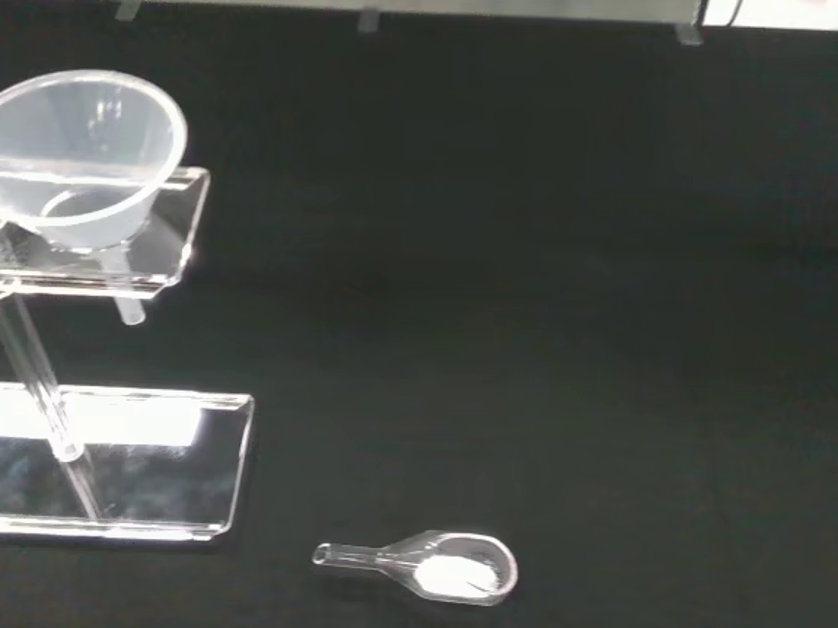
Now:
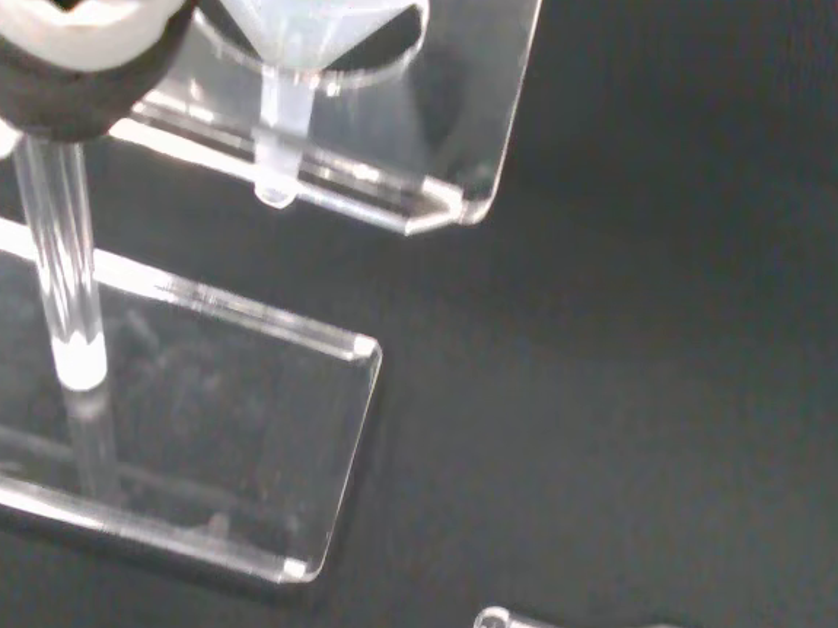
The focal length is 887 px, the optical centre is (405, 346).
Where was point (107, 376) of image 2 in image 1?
[84, 450]
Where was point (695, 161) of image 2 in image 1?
[465, 231]
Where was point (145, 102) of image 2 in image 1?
[24, 278]
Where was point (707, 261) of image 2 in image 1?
[476, 293]
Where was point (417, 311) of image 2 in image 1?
[278, 369]
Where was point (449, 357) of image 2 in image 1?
[301, 392]
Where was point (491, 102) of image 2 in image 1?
[175, 238]
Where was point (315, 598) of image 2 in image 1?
[227, 545]
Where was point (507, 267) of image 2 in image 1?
[337, 329]
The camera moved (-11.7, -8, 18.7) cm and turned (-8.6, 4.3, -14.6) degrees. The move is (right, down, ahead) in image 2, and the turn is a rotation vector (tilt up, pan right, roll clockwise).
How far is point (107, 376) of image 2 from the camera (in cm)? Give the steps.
In image 1: (84, 450)
Lens distortion: small
With the camera's turn undone = (84, 450) rotated by (8.6, -4.3, 14.6) degrees = (7, 223)
Disparity in y = 223 - 376 = -153 px
Pixels from centre = 223 - 346 = -123 px
Depth = (focal length × move down - pixels from centre × move ahead) / disparity = (887 × (-8) - (-123) × 18.7) / (-153) = (-7096 - (-2300.1)) / (-153) = -4795.9 / (-153) = 31.3 cm
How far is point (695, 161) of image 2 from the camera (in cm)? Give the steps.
In image 1: (465, 231)
Lens distortion: small
With the camera's turn undone = (465, 231) rotated by (8.6, -4.3, 14.6) degrees = (445, 105)
Disparity in x = 445 - 695 = -250 px
Pixels from centre = 445 - 405 = 40 px
Depth = (focal length × move right - pixels from centre × move ahead) / disparity = (887 × (-11.7) - 40 × 18.7) / (-250) = (-10377.9 - 748) / (-250) = -11125.9 / (-250) = 44.5 cm
